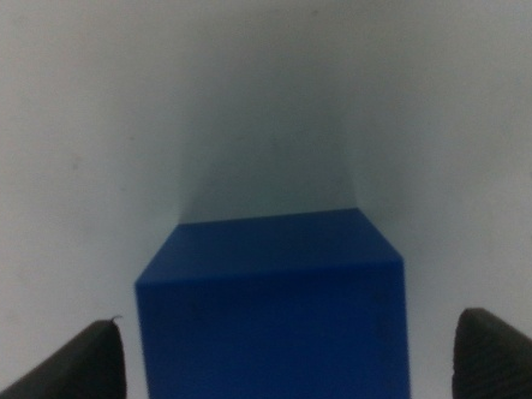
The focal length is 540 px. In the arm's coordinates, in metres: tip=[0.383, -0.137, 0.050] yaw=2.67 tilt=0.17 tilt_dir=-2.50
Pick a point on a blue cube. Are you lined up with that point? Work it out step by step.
Blue cube: pixel (273, 325)
Going straight down, the gripper lands at: (287, 358)
Error right in the image ≈ -0.004 m
Error up in the image ≈ 0.014 m
Image right, in the arm's axes = (cos(yaw), sin(yaw)) = (cos(2.67), sin(2.67)) = (-0.891, 0.454)
Image up, in the arm's axes = (-sin(yaw), cos(yaw)) = (-0.454, -0.891)
Move = error right · image right + error up · image up = -0.004 · (-0.891, 0.454) + 0.014 · (-0.454, -0.891) = (-0.003, -0.014) m
New position = tip + move = (0.383, -0.137) + (-0.003, -0.014) = (0.380, -0.151) m
Distance to move = √((-0.003)² + (-0.014)²) = 0.014 m
Lined up (within 0.02 m)? 0.014 < 0.02, so yes
